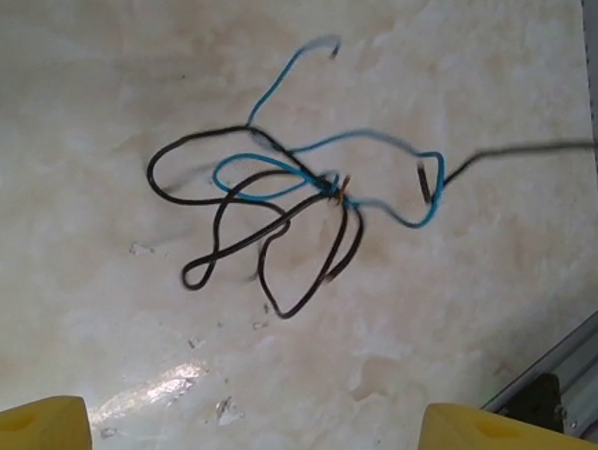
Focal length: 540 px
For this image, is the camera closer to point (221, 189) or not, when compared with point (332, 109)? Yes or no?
Yes.
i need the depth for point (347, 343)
About 32.6 centimeters.
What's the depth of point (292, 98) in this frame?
About 29.5 centimeters.
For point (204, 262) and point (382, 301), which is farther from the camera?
Point (382, 301).
